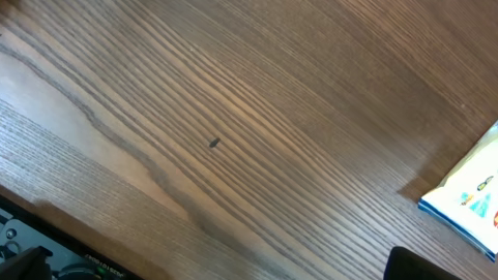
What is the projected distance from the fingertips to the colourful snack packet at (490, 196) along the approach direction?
24.3 centimetres.

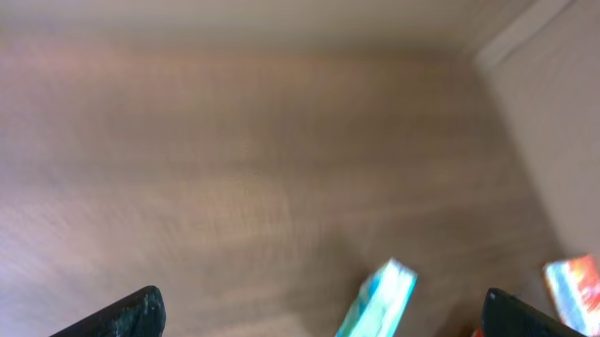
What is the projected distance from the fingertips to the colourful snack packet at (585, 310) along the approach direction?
17.7 centimetres.

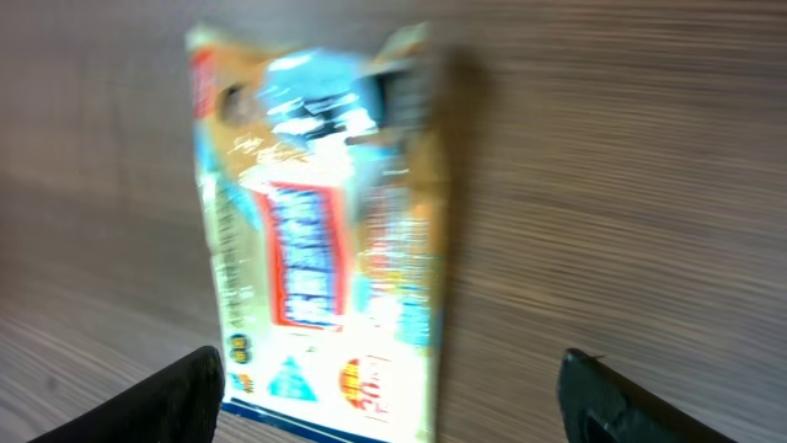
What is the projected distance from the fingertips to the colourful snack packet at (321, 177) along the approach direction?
9.8 centimetres.

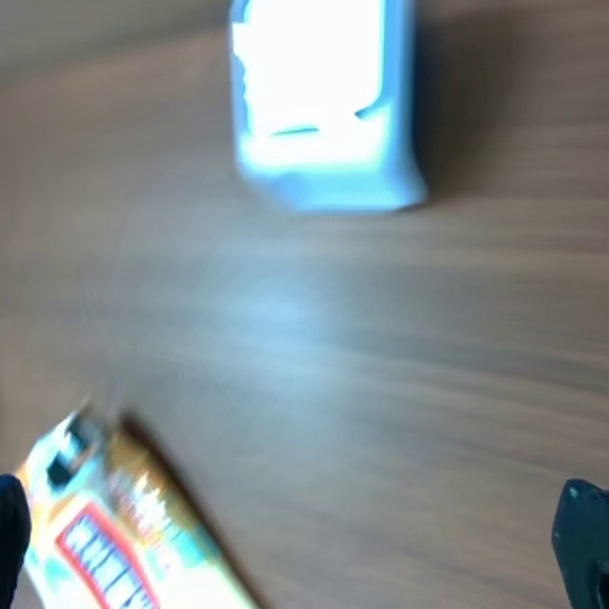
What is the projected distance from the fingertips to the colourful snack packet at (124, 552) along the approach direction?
17.8 centimetres.

